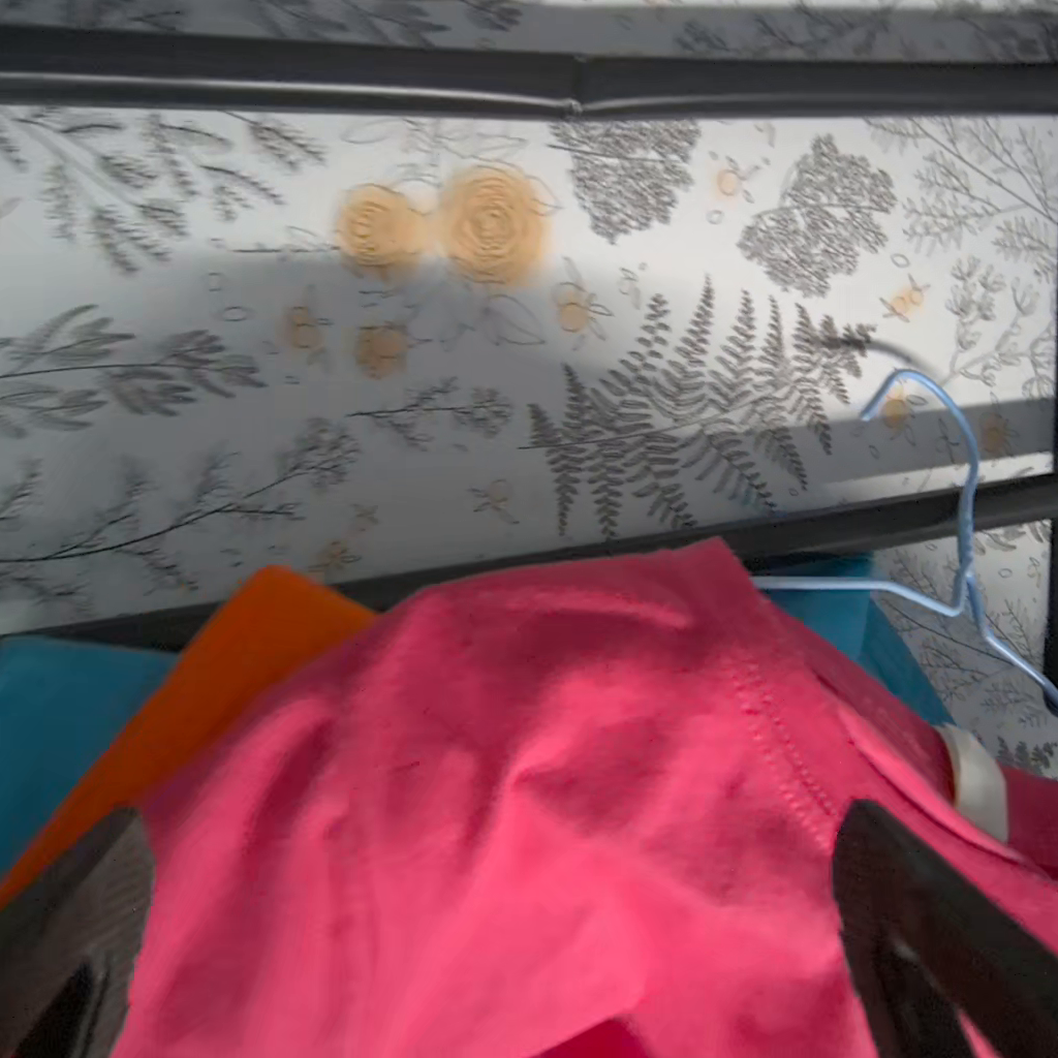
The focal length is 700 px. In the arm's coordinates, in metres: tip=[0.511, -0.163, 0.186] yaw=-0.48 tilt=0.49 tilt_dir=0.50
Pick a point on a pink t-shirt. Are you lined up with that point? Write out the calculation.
Pink t-shirt: pixel (497, 841)
Spot straight below the gripper: (409, 673)
Gap right in the image: about 0.018 m
Gap up in the image: about -0.035 m
Image right, in the arm's axes = (cos(yaw), sin(yaw)) = (cos(-0.48), sin(-0.48)) = (0.887, -0.462)
Image up, in the arm's axes = (-sin(yaw), cos(yaw)) = (0.462, 0.887)
Move = gap right * image right + gap up * image up = 0.018 * (0.887, -0.462) + (-0.035) * (0.462, 0.887) = (0.000, -0.039) m
New position = tip + move = (0.511, -0.163) + (0.000, -0.039) = (0.511, -0.202) m
Length of the move = sqrt(0.000^2 + (-0.039)^2) = 0.039 m
Lined up (within 0.02 m)? 0.039 >= 0.02, so no
